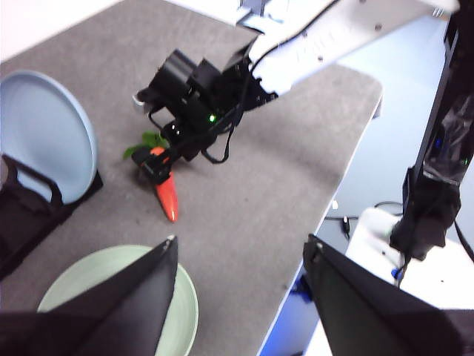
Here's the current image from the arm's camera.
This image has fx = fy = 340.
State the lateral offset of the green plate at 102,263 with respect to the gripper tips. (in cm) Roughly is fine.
20 centimeters to the left, roughly.

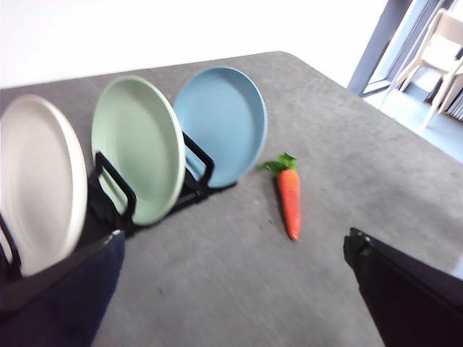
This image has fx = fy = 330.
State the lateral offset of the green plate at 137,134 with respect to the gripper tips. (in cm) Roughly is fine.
15 centimeters to the left, roughly.

